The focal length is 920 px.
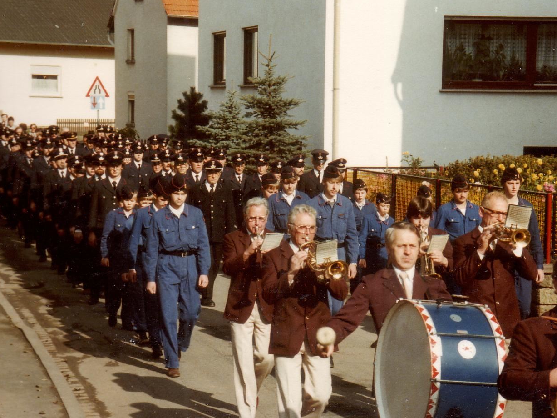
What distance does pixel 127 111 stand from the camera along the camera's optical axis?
34.8 m

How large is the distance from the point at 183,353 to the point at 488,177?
20.0 feet

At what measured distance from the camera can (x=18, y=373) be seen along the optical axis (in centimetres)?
879

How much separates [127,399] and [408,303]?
386 centimetres

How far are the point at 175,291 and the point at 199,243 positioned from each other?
20.1 inches

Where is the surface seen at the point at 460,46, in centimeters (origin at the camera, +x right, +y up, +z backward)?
(348, 311, -1764)

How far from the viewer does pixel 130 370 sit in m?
9.05

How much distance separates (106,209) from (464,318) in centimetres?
794

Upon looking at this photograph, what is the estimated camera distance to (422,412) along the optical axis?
467 cm

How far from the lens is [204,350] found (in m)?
9.84

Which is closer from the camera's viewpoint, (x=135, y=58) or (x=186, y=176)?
(x=186, y=176)

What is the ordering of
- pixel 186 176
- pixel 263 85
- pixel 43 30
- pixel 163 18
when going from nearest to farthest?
1. pixel 186 176
2. pixel 263 85
3. pixel 163 18
4. pixel 43 30

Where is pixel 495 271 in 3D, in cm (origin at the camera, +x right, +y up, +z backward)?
(161, -47, -685)

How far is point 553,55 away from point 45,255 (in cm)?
1033

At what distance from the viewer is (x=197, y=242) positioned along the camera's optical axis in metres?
8.94

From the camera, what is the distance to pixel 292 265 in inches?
223

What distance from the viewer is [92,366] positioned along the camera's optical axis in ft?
30.0

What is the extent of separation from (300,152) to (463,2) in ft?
13.9

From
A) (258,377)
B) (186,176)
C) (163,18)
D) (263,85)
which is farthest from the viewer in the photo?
(163,18)

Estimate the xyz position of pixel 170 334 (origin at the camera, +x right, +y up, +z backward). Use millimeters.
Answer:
(-1029, -1186, -8719)

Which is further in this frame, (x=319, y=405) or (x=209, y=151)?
(x=209, y=151)

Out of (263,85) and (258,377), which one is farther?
(263,85)

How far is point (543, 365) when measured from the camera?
3990 mm
